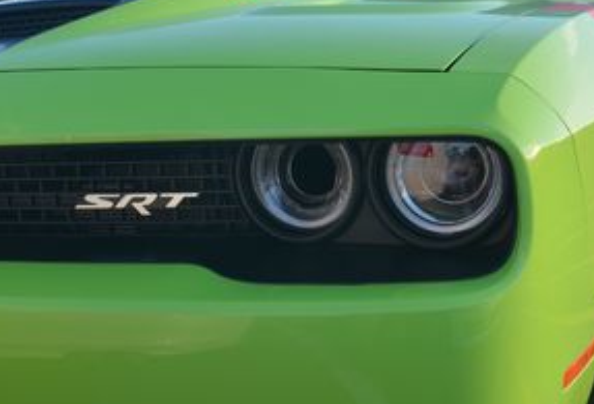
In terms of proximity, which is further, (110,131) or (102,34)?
(102,34)

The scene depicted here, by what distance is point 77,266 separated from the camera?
1.44m

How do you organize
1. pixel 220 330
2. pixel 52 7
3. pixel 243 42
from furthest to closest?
pixel 52 7 > pixel 243 42 > pixel 220 330

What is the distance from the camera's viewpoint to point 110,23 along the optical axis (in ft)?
6.00

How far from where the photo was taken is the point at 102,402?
1375 millimetres

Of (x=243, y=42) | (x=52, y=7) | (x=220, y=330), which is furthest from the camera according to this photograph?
(x=52, y=7)

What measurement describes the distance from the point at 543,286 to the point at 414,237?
176mm

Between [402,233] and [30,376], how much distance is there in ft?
1.79

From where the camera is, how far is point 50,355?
54.0 inches

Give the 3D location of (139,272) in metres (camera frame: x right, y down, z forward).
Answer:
(-0.22, 0.10, 1.41)

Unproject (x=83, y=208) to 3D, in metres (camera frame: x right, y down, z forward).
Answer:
(-0.31, 0.01, 1.49)

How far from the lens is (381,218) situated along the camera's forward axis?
1417mm

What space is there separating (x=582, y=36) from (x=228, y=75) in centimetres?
66

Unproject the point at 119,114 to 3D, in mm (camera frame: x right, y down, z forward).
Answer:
(-248, -121, 1428)

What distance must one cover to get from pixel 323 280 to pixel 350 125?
0.67 ft

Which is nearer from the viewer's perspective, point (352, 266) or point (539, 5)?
point (352, 266)

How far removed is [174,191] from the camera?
4.79 feet

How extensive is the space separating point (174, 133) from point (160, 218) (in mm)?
144

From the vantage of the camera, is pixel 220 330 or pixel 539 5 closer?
pixel 220 330

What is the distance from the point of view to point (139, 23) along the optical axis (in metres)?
1.81

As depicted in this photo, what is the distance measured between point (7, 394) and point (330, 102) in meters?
0.60

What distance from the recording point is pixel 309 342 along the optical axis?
128cm

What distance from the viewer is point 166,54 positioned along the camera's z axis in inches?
61.1
